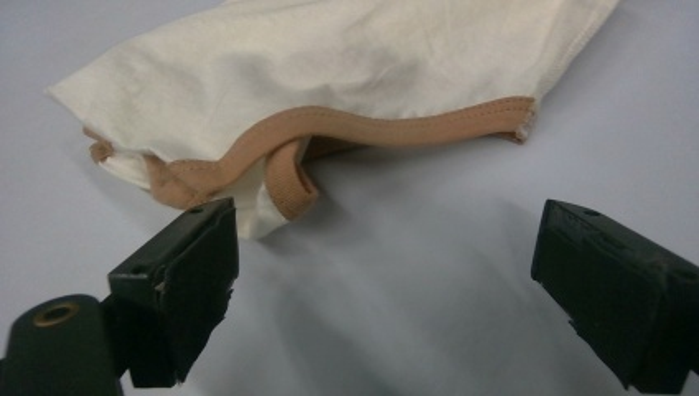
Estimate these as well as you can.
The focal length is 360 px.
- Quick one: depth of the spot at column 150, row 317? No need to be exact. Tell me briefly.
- Looks like 6 cm.
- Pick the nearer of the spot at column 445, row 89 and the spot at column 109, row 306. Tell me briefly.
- The spot at column 109, row 306, it seems.
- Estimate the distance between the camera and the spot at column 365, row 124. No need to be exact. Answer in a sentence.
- I'd estimate 11 cm.
